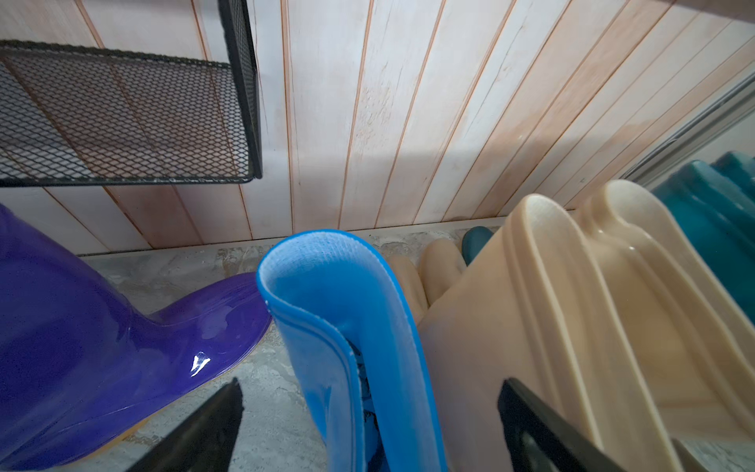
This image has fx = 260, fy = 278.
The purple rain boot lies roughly 7.9 inches from the fingertips.
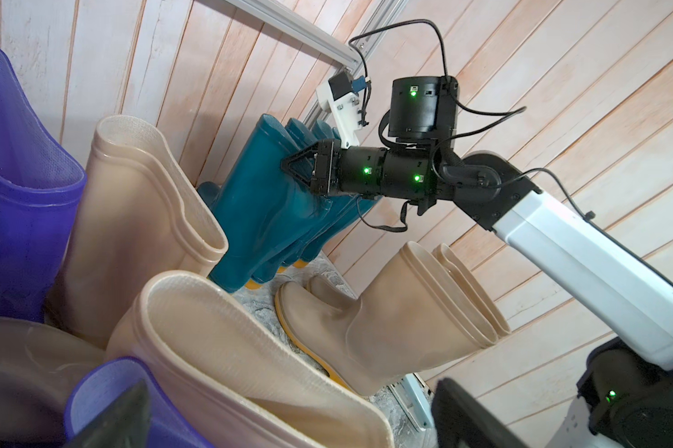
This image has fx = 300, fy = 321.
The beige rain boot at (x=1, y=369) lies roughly 11.0 inches from the fingertips.
